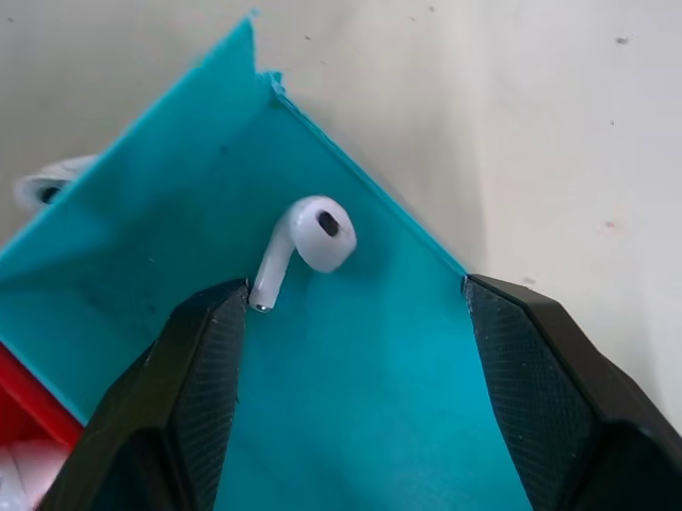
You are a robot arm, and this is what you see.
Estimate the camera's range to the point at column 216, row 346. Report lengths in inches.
The point at column 216, row 346 sits about 2.9 in away.
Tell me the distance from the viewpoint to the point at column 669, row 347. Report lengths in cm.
12.6 cm.
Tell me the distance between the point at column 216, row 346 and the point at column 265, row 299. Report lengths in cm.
I'd say 3.2 cm.
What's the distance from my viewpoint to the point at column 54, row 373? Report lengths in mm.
78 mm or so.
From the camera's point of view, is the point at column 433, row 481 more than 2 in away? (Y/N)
Y
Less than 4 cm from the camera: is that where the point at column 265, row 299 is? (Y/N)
N
